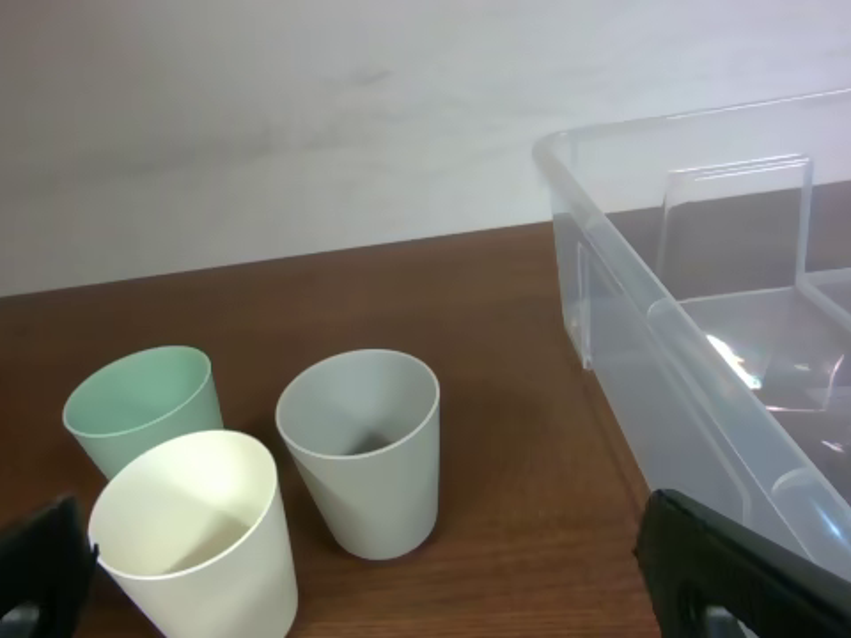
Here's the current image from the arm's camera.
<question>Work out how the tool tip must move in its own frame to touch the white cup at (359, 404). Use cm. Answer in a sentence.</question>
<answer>The gripper should go 0.5 cm left, 10.5 cm down and 18.8 cm forward.</answer>
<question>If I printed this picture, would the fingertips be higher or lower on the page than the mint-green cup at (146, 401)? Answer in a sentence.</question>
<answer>In the picture, the fingertips appear lower than the mint-green cup at (146, 401).</answer>
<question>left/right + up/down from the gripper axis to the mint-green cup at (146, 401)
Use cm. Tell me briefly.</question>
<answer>Shift 13.4 cm left and 12.4 cm down.</answer>
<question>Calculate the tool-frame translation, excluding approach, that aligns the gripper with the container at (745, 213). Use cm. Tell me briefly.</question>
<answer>The gripper should go 26.1 cm right and 3.5 cm down.</answer>
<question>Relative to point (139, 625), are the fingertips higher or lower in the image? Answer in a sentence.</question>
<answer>In the image, the fingertips appear higher than point (139, 625).</answer>
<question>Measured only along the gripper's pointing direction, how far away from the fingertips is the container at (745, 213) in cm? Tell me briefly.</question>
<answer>31.7 cm more.</answer>
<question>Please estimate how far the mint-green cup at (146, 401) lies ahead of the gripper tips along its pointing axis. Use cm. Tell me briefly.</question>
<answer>The mint-green cup at (146, 401) is 21.8 cm ahead.</answer>
